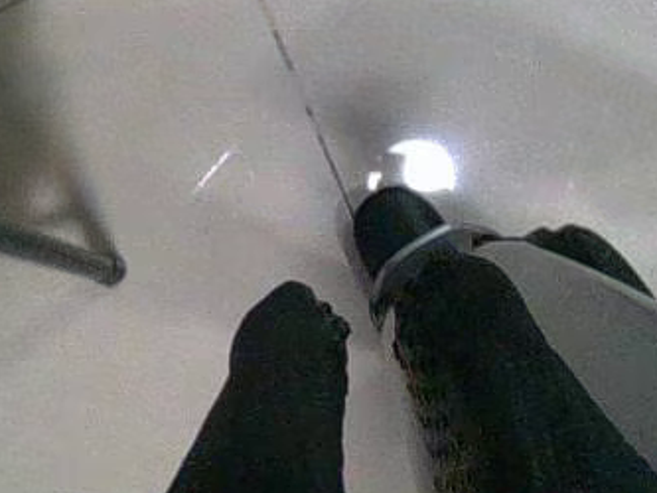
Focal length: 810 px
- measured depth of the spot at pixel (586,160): 62.7 cm
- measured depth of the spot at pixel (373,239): 58.2 cm
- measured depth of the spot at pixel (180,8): 63.2 cm
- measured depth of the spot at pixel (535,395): 7.0 cm
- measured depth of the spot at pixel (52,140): 65.7 cm
